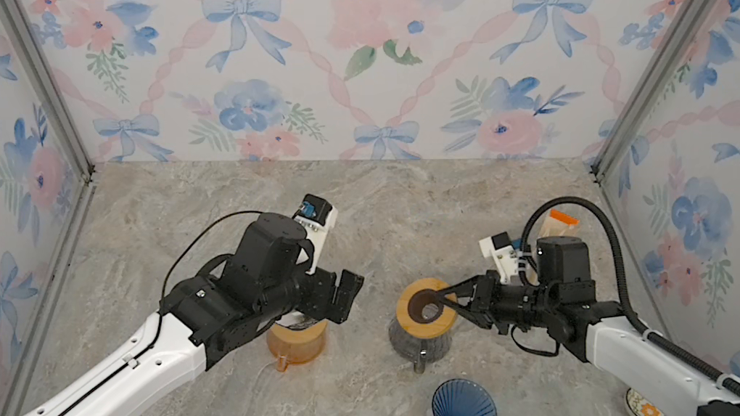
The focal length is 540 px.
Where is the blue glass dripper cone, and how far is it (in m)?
(464, 412), 0.847 m
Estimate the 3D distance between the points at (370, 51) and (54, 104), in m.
0.640
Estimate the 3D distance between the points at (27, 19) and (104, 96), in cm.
19.5
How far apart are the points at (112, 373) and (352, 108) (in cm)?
82.3
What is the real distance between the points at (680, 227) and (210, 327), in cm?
93.7
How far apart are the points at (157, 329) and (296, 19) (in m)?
0.688
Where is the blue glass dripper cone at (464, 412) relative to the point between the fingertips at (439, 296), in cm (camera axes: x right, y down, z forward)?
3.6, 17.8, -1.6
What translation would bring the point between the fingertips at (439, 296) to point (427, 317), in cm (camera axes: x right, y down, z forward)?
-2.0, 3.2, -0.7
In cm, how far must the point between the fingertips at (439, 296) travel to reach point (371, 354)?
17.2
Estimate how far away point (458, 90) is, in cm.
111.9
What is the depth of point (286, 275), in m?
0.585
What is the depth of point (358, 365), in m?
0.934
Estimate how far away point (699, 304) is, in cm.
96.3
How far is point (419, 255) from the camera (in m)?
1.084
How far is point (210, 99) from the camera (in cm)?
112.8
